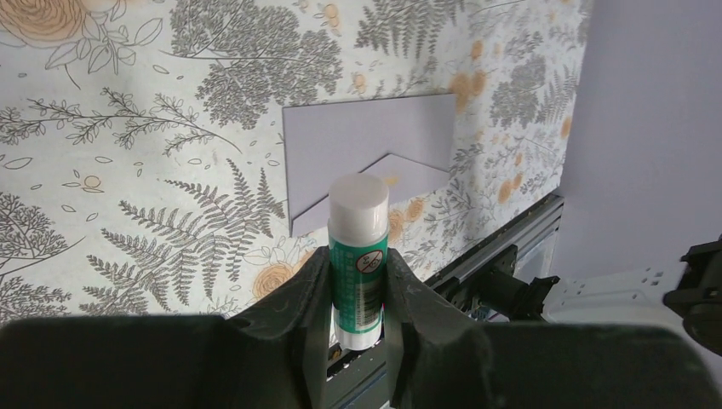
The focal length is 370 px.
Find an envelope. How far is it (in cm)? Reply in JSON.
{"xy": [384, 138], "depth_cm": 35.6}
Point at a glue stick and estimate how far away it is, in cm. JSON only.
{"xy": [359, 191], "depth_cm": 11.0}
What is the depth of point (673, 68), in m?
0.578
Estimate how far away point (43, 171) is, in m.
0.194
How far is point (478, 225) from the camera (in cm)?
55.0
